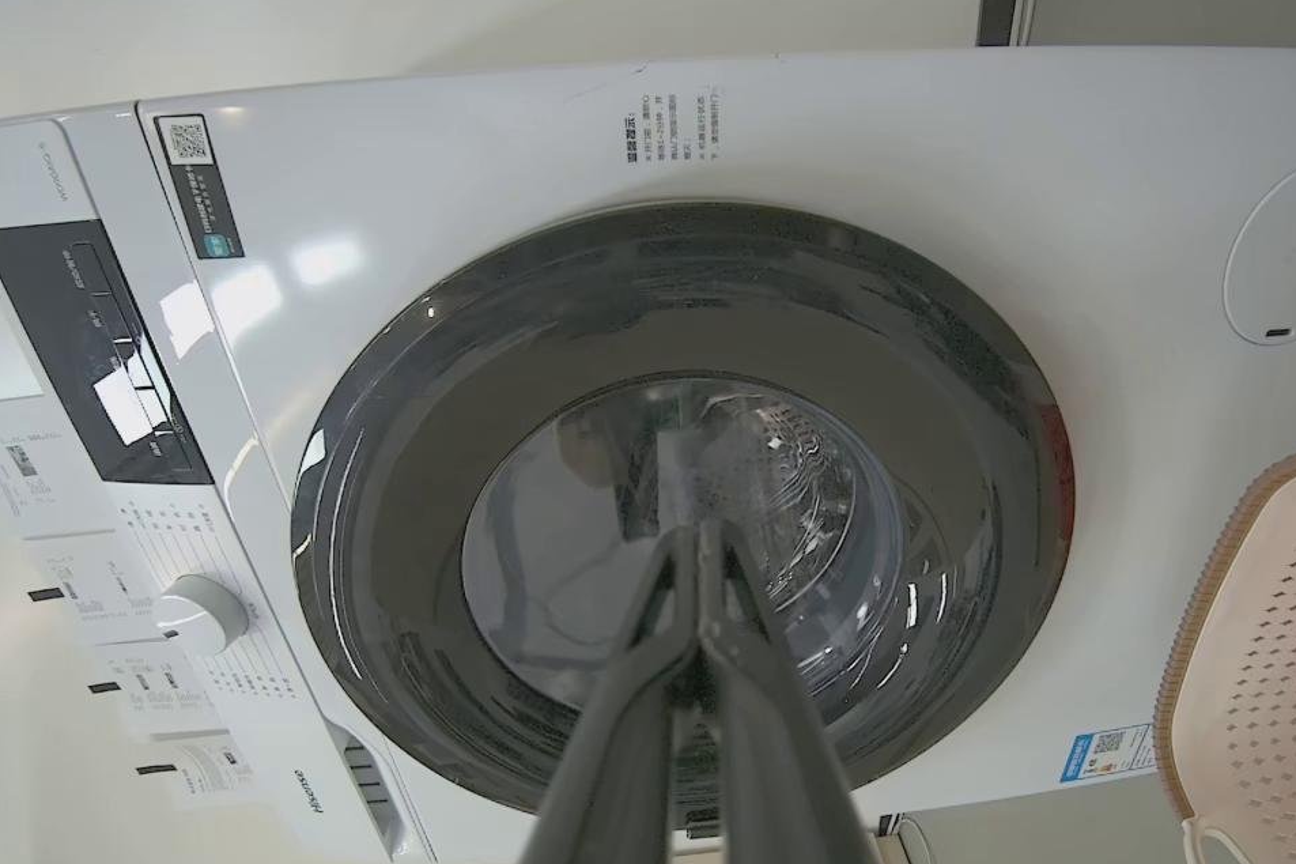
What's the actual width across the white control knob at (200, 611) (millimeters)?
About 58 mm across.
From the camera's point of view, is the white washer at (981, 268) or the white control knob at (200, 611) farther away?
It's the white control knob.
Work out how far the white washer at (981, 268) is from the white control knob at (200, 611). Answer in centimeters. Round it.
About 58 cm apart.
